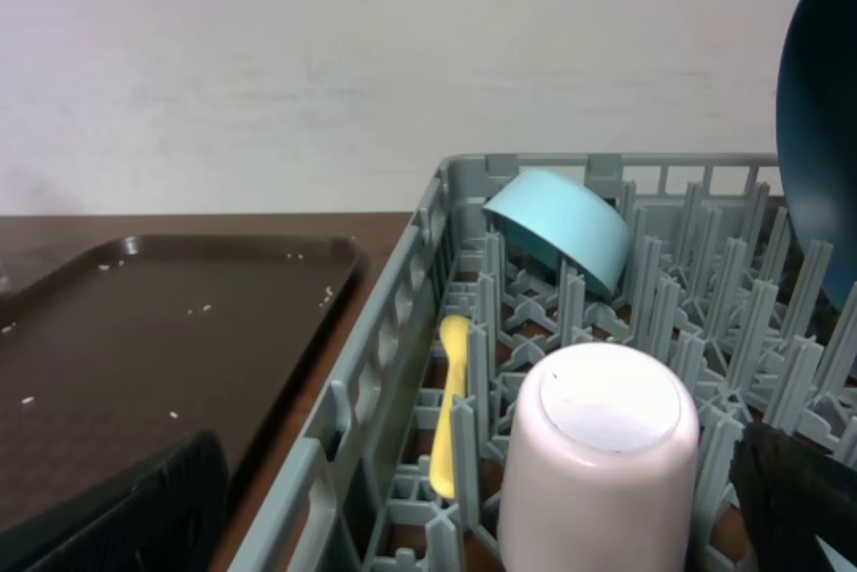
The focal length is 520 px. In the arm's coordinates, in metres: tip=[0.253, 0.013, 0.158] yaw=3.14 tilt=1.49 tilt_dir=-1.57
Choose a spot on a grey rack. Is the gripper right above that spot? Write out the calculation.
Grey rack: at (694, 310)
Spot straight below the gripper: below the image
Gap right in the image ≈ 0.167 m
Gap up in the image ≈ 0.280 m
Image right, in the arm's axes = (cos(yaw), sin(yaw)) = (cos(3.14), sin(3.14)) = (-1.000, 0.002)
Image up, in the arm's axes = (-sin(yaw), cos(yaw)) = (-0.002, -1.000)
Move = gap right × image right + gap up × image up = 0.167 × (-1.000, 0.002) + 0.280 × (-0.002, -1.000) = (-0.168, -0.280) m
Goal = tip + move = (0.253, 0.013) + (-0.168, -0.280) = (0.085, -0.267) m
Distance to move = √((-0.168)² + (-0.280)²) = 0.327 m
Lined up (within 0.02 m)? 0.327 ≥ 0.02, so no
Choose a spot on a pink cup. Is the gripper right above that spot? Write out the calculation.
Pink cup: at (599, 477)
Spot straight below the gripper: below the image
Gap right in the image ≈ 0.036 m
Gap up in the image ≈ 0.040 m
Image right, in the arm's axes = (cos(yaw), sin(yaw)) = (cos(3.14), sin(3.14)) = (-1.000, 0.002)
Image up, in the arm's axes = (-sin(yaw), cos(yaw)) = (-0.002, -1.000)
Move = gap right × image right + gap up × image up = 0.036 × (-1.000, 0.002) + 0.040 × (-0.002, -1.000) = (-0.036, -0.040) m
Goal = tip + move = (0.253, 0.013) + (-0.036, -0.040) = (0.217, -0.027) m
Distance to move = √((-0.036)² + (-0.040)²) = 0.054 m
Lined up (within 0.02 m)? 0.054 ≥ 0.02, so no
